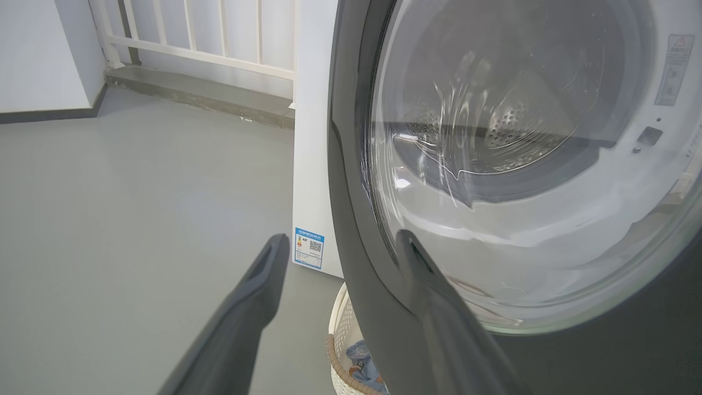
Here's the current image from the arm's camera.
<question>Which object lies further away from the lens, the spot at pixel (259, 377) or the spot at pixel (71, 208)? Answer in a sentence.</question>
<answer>Between the spot at pixel (259, 377) and the spot at pixel (71, 208), the greater distance from the camera belongs to the spot at pixel (71, 208).</answer>
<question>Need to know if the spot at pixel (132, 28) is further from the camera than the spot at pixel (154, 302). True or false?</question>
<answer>True</answer>
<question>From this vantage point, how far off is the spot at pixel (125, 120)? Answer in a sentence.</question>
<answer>The distance between the lens and the spot at pixel (125, 120) is 1040 mm.</answer>
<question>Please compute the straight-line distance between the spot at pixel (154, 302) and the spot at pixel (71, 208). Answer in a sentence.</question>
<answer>The vector from the spot at pixel (154, 302) to the spot at pixel (71, 208) has a length of 393 mm.</answer>
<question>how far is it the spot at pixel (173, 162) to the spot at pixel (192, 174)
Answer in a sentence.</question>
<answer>The 3D distance between the spot at pixel (173, 162) and the spot at pixel (192, 174) comes to 96 mm.</answer>
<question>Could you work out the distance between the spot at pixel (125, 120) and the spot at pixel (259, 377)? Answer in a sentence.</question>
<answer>Measured point to point, the spot at pixel (125, 120) and the spot at pixel (259, 377) are 1113 mm apart.</answer>
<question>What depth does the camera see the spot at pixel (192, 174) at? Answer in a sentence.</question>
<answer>The estimated depth of the spot at pixel (192, 174) from the camera is 834 mm.</answer>
